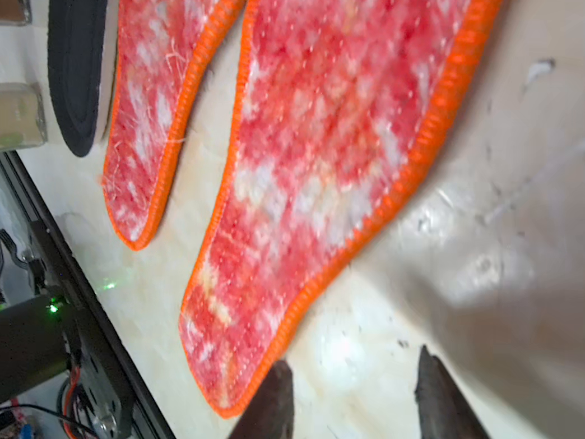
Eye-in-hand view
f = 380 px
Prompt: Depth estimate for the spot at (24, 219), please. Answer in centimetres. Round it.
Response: 45

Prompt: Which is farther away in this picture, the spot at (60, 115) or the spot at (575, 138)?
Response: spot at (60, 115)

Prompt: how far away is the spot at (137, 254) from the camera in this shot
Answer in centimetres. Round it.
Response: 25

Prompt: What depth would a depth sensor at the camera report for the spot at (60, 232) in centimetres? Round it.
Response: 36

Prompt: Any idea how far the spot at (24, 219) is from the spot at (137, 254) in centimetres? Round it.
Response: 27

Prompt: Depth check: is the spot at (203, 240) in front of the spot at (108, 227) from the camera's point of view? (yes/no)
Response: Yes.

